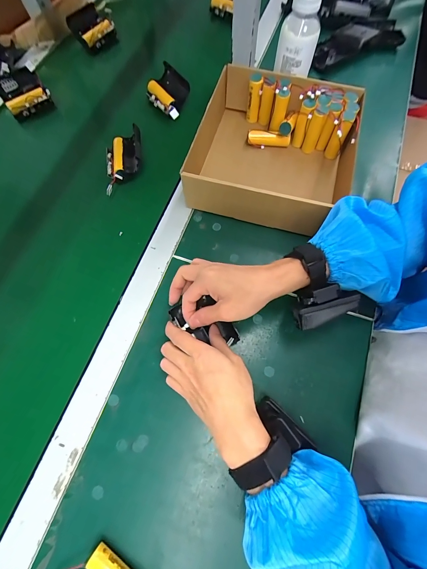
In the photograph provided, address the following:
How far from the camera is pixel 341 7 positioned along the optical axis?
1.881 feet

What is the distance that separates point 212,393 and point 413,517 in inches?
7.56

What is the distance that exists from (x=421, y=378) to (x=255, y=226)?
276 millimetres

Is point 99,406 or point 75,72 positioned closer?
point 99,406

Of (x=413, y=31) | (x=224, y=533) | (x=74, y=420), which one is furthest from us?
(x=413, y=31)

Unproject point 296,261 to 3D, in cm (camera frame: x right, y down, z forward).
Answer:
(9.1, -2.6, 29.6)

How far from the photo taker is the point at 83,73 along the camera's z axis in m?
0.702

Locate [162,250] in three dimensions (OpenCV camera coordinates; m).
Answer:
(-0.077, -0.052, 0.408)

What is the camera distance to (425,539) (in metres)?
0.206

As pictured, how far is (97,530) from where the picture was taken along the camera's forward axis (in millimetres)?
294

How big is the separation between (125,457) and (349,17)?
898mm

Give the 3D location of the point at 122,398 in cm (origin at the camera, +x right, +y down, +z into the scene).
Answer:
(-11.5, 14.3, 33.7)

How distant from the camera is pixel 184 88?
0.492m

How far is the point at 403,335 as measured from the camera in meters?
0.277

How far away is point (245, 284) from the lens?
290 millimetres

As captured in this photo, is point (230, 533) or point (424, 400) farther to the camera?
point (230, 533)

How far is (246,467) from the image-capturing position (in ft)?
0.823

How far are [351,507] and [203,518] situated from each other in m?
0.162

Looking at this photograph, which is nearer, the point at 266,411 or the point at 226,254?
the point at 266,411

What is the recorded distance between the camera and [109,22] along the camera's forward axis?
1.921 feet

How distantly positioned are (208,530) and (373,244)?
0.350 meters

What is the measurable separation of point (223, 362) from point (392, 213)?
242mm

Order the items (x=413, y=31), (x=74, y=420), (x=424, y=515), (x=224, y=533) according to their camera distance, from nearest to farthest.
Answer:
(x=424, y=515) < (x=224, y=533) < (x=74, y=420) < (x=413, y=31)
